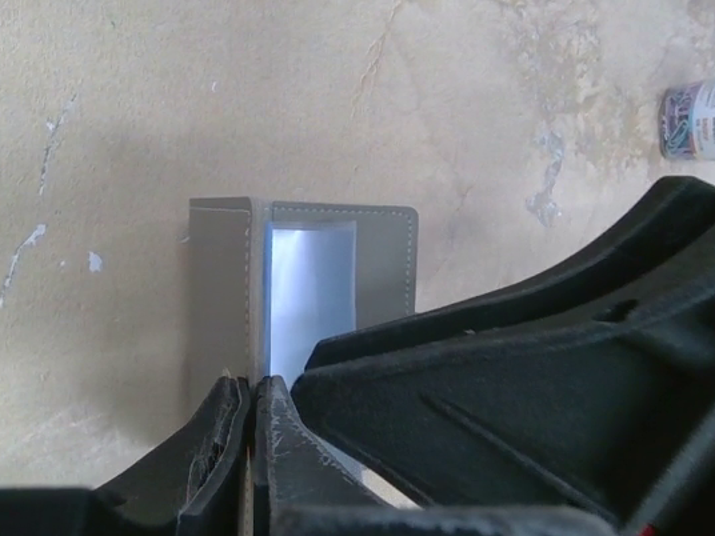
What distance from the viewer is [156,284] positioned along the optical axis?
20.9cm

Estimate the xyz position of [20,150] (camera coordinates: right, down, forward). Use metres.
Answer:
(-0.109, -0.038, 0.174)

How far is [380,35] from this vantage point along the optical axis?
0.886 feet

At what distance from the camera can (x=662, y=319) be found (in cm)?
12.2

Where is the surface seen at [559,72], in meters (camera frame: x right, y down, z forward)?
(0.119, -0.116, 0.364)

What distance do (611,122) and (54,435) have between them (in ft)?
1.26

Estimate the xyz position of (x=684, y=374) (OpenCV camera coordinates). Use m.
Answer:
(0.067, 0.022, 0.127)

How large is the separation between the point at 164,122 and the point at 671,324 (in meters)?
0.17

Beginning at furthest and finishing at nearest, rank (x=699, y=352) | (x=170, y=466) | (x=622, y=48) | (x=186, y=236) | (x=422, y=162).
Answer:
(x=622, y=48)
(x=422, y=162)
(x=186, y=236)
(x=699, y=352)
(x=170, y=466)

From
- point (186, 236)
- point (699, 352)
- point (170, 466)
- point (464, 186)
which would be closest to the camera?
point (170, 466)

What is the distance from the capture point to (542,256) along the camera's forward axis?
37.1 cm

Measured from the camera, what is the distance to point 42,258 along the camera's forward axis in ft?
0.59

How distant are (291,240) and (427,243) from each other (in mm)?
124

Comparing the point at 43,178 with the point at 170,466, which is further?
the point at 43,178

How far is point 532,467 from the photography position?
13.2 cm

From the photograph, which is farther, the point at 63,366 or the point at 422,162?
the point at 422,162

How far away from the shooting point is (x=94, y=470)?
0.20 meters

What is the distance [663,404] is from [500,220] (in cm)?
21.9

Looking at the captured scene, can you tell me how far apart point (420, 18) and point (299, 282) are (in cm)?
16.2

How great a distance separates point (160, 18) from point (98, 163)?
0.06 meters

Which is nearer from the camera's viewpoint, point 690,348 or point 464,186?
point 690,348

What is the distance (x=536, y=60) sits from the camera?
0.35 meters

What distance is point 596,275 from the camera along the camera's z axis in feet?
0.54
